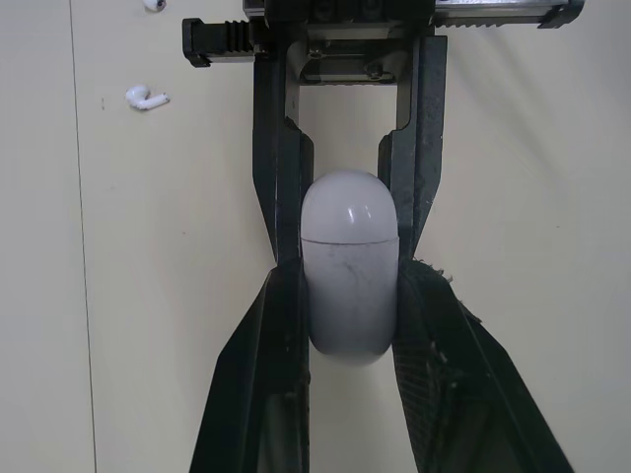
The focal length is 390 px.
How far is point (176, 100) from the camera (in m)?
0.279
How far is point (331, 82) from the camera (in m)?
0.134
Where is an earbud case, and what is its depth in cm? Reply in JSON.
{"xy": [347, 285], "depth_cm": 7.8}
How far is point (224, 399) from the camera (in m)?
0.060
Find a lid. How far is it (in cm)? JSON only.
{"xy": [347, 201], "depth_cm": 7.9}
